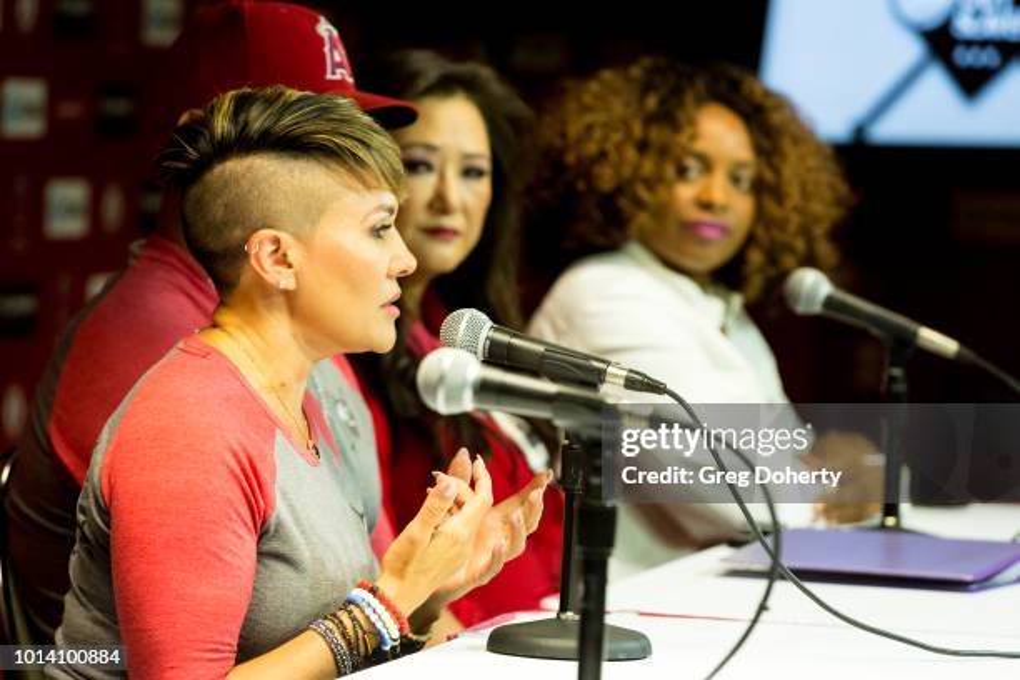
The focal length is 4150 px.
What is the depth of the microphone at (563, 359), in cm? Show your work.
Edge pixels: (451, 312), (664, 394)
True span across the view ≈ 14.8 cm
Apparent span = √((664 - 451)² + (394 - 312)²) = 228 px
Depth = focal length · true span / apparent span = 4150 · 14.8 / 228 = 269.4 cm
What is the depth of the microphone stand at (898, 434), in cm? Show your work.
Edge pixels: (898, 340), (889, 528)
True span across the view ≈ 14.6 cm
Apparent span = √((898 - 889)² + (528 - 340)²) = 188 px
Depth = focal length · true span / apparent span = 4150 · 14.6 / 188 = 322.3 cm
